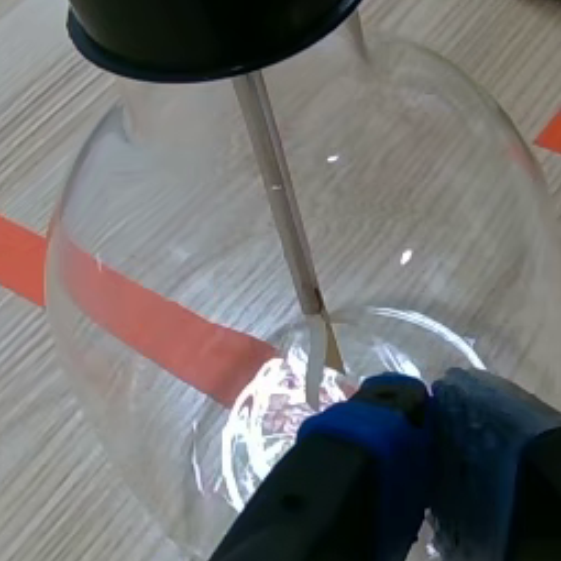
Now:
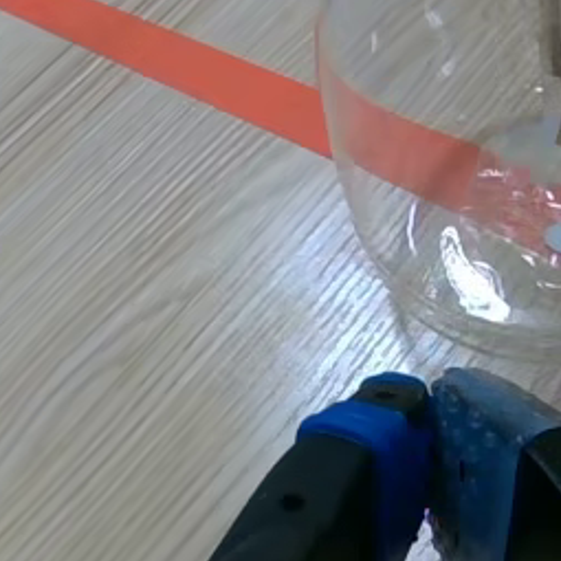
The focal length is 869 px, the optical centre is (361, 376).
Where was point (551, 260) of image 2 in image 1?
hidden
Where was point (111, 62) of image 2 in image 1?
out of view
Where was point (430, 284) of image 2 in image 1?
[217, 500]
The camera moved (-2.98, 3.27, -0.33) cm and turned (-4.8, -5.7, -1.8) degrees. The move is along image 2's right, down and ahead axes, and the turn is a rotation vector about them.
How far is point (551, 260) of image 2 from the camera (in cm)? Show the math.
In image 1: hidden, so can't triangulate
Estimated depth ≈ 20.2 cm
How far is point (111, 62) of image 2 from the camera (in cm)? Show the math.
In image 1: out of view, so can't triangulate
Estimated depth ≈ 28.3 cm
